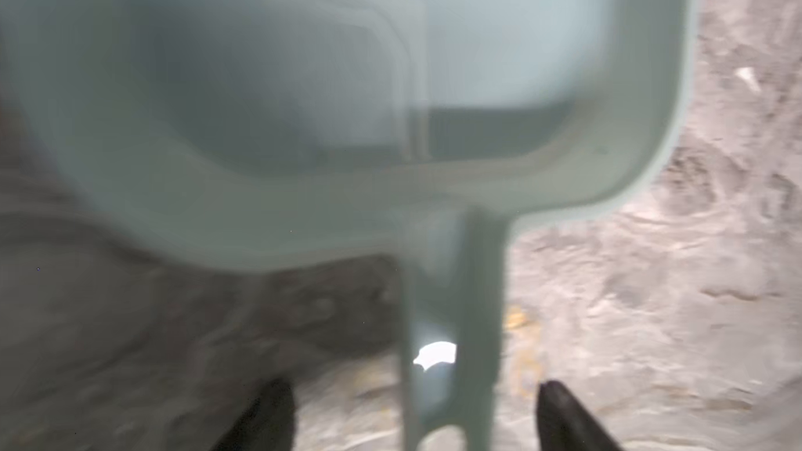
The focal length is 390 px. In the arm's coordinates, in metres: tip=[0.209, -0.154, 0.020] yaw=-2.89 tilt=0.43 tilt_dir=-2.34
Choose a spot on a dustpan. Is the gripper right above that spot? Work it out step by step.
Dustpan: pixel (353, 38)
Spot straight below the gripper: (394, 367)
Offset right in the picture ≈ -0.009 m
Offset up in the picture ≈ 0.080 m
Picture right, in the arm's axes = (cos(yaw), sin(yaw)) = (cos(-2.89), sin(-2.89)) = (-0.969, -0.249)
Picture up, in the arm's axes = (-sin(yaw), cos(yaw)) = (0.249, -0.969)
Move = offset right * picture right + offset up * picture up = -0.009 * (-0.969, -0.249) + 0.080 * (0.249, -0.969) = (0.029, -0.075) m
Target = tip + move = (0.209, -0.154) + (0.029, -0.075) = (0.238, -0.229) m
Length of the move = sqrt(0.029^2 + (-0.075)^2) = 0.080 m
Lined up (within 0.02 m)? 0.080 >= 0.02, so no
